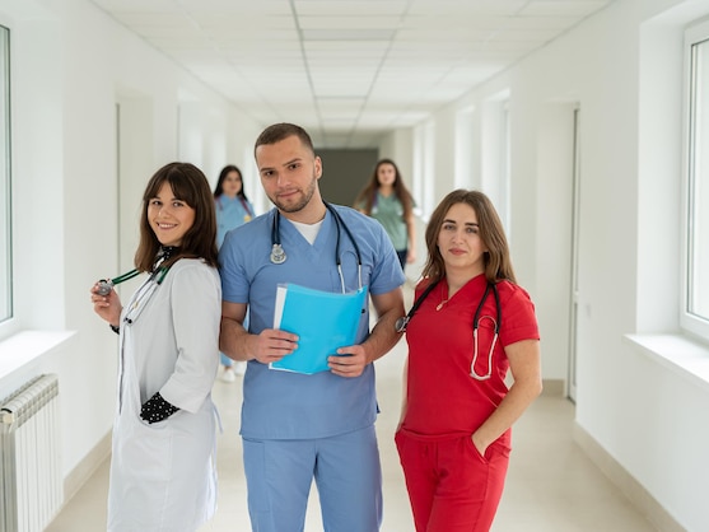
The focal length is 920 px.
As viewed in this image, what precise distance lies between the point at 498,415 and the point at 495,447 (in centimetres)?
10

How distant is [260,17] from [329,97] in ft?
17.0

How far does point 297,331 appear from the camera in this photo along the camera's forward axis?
2379 millimetres

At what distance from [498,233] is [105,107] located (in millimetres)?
3053

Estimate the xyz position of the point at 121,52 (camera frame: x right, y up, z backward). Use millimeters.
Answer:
(-1348, 1233, -5316)

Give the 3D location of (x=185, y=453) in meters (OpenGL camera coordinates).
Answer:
(-0.44, -0.49, -2.41)

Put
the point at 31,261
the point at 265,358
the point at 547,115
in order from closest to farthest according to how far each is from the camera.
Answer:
the point at 265,358
the point at 31,261
the point at 547,115

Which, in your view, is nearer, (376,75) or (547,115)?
(547,115)

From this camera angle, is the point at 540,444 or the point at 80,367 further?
the point at 540,444

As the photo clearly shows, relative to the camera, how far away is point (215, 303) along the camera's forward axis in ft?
7.89

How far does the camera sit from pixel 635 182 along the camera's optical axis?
433 cm

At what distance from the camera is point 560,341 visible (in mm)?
6591

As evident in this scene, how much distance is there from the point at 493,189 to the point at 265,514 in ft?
21.0

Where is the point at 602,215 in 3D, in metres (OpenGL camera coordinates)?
(1.31, 0.27, -4.91)

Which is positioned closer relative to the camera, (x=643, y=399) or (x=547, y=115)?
(x=643, y=399)

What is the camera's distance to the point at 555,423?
5896 mm

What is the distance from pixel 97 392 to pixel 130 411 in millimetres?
2590

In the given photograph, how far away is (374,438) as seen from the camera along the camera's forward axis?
2.63 meters

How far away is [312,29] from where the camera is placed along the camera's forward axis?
5539 mm

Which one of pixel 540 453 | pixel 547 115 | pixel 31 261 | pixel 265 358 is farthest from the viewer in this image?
pixel 547 115

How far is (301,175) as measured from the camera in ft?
8.12

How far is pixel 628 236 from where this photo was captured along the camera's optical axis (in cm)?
447

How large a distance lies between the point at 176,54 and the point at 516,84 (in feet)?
8.43
